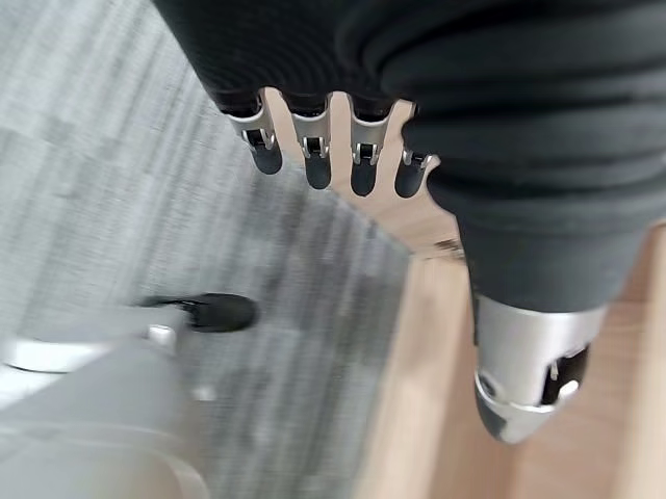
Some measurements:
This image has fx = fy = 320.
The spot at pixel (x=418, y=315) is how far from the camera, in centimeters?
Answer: Roughly 63.1cm from the viewpoint.
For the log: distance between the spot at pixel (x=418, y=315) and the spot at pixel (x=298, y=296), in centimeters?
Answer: I'd say 23.6cm.
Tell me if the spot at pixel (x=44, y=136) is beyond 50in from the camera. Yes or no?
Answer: no
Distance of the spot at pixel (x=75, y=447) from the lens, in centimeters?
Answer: 16.3cm, roughly.
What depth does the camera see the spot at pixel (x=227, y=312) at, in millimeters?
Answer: Roughly 541mm.
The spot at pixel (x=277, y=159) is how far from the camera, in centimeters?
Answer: It's about 17.6cm away.
